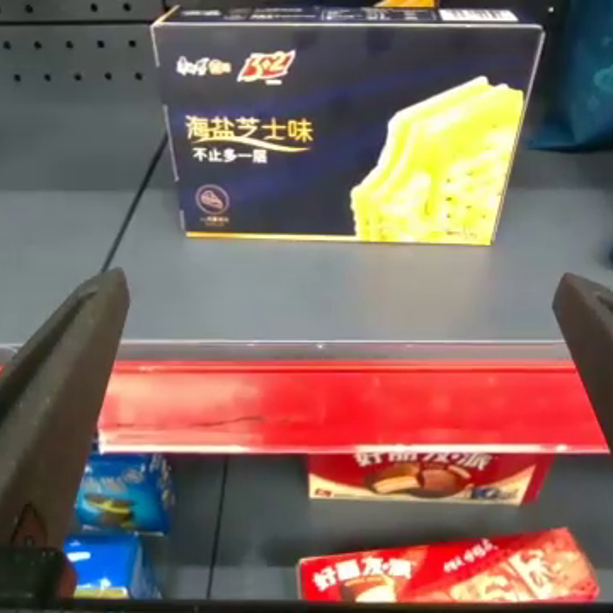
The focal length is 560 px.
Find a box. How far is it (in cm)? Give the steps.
Pixel: (344, 109)
Endpoints: (168, 123), (519, 127)
Size in pixels = √((519 - 168)² + (127 - 123)²) = 351 px
Physical size ≈ 18.0 cm
Distance from the camera = focal length · physical size / size in pixels = 560 · 18.0 / 351 = 28.7 cm
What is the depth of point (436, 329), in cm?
25.8
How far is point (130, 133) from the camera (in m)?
0.421
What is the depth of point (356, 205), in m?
0.313
